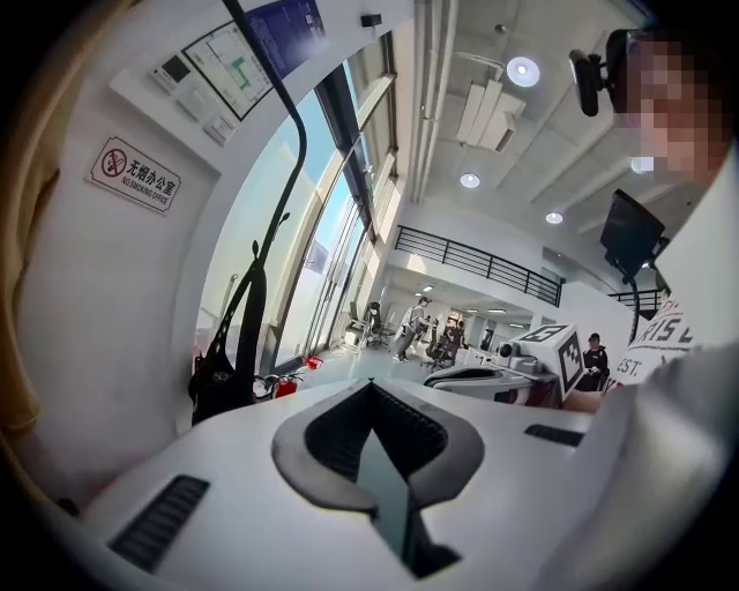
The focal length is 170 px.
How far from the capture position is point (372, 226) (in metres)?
3.48

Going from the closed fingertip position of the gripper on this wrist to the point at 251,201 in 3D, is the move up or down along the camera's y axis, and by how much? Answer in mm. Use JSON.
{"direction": "up", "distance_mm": 637}

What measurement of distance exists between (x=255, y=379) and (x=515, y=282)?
22.439 feet

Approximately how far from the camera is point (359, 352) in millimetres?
3681

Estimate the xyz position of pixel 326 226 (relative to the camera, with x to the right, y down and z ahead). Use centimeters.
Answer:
(-51.2, -78.7, 187.3)

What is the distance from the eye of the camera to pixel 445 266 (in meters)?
5.09

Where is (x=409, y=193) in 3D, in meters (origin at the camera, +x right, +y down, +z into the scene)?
(1.191, -3.209, 4.922)

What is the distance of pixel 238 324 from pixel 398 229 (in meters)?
5.06

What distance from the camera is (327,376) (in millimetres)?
2181

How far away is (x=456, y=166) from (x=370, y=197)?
3.71m

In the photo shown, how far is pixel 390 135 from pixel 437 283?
420.3cm

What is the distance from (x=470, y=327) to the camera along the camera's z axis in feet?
17.21

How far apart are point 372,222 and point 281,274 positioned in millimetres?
2418

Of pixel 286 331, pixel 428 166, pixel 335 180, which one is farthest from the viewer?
pixel 428 166

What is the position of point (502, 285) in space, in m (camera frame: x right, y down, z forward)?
(4.291, -0.329, 4.891)

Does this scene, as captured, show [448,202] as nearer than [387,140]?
No

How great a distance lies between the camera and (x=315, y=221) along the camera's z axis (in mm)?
1492

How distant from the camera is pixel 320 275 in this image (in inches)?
82.70

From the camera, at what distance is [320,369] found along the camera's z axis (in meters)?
2.29

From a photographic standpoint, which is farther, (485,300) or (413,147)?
(485,300)

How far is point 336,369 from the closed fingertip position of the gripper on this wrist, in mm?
2656

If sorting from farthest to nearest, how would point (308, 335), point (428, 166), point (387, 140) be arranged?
point (428, 166), point (387, 140), point (308, 335)

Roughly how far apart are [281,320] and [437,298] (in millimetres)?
4818

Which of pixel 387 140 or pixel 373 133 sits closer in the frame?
pixel 373 133

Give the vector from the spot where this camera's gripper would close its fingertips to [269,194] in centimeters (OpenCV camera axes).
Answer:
(-70.3, -74.8, 88.5)

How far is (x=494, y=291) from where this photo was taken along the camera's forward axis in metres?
4.92

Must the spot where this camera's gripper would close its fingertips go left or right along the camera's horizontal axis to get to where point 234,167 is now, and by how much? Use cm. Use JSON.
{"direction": "left", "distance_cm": 46.1}
